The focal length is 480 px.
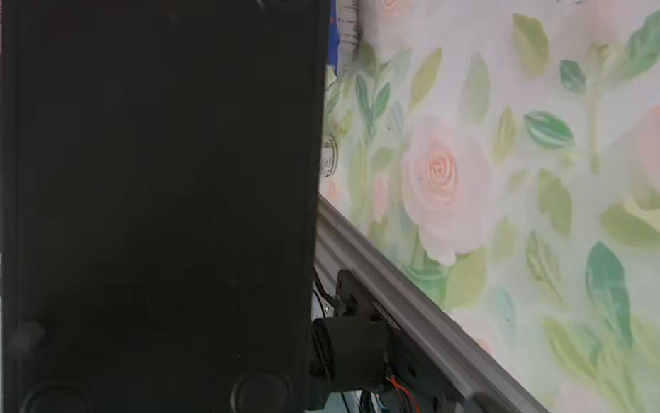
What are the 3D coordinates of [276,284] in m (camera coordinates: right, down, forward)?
(-0.012, 0.015, 0.104)

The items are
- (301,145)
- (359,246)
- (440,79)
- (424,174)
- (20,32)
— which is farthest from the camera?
(359,246)

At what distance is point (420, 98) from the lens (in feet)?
1.42

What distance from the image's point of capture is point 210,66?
0.289 feet

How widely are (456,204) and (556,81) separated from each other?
0.384ft

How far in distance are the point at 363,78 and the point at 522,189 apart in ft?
0.76

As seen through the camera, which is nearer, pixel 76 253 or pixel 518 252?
pixel 76 253

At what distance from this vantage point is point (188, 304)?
0.10 metres

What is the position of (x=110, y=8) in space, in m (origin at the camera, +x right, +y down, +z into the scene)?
(-0.040, -0.034, 0.079)

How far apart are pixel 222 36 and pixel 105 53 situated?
2.2cm

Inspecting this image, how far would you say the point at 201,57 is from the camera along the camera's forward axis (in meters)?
0.09

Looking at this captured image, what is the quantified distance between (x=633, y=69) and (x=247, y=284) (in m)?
0.25

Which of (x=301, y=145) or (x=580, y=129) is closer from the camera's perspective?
(x=301, y=145)

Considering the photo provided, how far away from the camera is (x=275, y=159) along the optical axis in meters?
0.10

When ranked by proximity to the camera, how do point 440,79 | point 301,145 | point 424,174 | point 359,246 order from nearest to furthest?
1. point 301,145
2. point 440,79
3. point 424,174
4. point 359,246

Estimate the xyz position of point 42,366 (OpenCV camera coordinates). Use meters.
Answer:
(-0.057, 0.030, 0.089)

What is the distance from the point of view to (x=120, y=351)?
9.4 centimetres

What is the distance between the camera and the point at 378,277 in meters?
0.51

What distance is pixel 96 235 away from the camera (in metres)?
0.09

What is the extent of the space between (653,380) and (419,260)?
18.7cm

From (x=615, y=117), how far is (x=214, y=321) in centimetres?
25.7

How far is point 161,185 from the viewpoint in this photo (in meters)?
0.09

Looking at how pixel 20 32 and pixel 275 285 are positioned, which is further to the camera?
pixel 275 285
